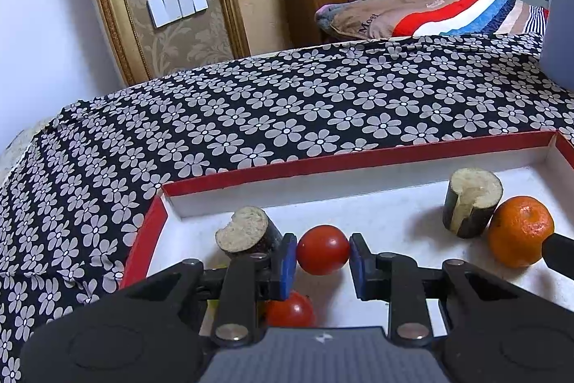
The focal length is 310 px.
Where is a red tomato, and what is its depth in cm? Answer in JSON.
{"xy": [322, 250], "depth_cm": 14.1}
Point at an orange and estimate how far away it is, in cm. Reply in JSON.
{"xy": [522, 222], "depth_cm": 14.8}
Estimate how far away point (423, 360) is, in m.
0.050
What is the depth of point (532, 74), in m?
0.360
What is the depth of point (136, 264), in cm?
15.9
